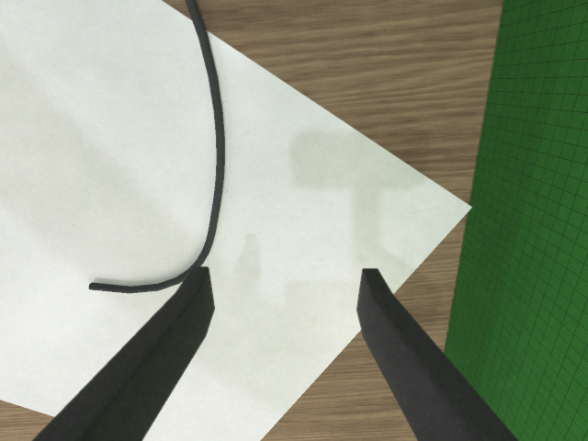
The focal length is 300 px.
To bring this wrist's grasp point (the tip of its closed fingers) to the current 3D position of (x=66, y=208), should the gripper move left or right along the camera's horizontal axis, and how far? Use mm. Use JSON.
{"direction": "left", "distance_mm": 140}

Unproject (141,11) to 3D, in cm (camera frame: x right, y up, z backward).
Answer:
(-7.6, 10.3, -15.0)

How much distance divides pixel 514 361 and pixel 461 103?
0.297 m

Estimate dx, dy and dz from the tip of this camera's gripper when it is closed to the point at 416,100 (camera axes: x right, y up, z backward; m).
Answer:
(0.072, 0.097, -0.038)

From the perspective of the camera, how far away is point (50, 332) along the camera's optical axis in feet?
0.766

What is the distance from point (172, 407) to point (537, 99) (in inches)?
16.57

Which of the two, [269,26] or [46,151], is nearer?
[269,26]

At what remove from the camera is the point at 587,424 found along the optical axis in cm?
24.1

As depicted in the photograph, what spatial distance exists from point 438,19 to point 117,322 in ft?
0.934

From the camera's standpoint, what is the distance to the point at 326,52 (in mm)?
159

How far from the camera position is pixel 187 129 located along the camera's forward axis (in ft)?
0.569

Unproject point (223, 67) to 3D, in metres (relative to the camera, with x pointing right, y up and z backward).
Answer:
(-0.037, 0.081, -0.161)

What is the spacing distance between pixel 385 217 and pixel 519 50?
231 millimetres

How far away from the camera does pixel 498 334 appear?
1.133ft

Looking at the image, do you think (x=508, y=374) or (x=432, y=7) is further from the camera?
(x=508, y=374)

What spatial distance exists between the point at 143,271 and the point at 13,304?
10.4 cm

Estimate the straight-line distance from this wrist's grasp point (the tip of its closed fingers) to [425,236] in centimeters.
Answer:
11.9

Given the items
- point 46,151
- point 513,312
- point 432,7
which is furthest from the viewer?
point 513,312

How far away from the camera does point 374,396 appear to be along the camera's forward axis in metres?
0.269

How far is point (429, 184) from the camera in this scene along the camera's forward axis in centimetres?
18.9

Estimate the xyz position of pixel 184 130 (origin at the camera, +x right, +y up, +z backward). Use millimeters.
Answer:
(-63, 51, -174)

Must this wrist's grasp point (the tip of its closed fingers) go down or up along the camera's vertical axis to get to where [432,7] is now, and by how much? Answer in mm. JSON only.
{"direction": "up", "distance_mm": 136}

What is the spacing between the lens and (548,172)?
0.853 ft

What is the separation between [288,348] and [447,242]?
0.477 feet

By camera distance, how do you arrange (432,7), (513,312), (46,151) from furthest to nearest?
(513,312) > (46,151) > (432,7)

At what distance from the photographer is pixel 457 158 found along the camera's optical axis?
18.3cm

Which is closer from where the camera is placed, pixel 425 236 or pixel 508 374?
pixel 425 236
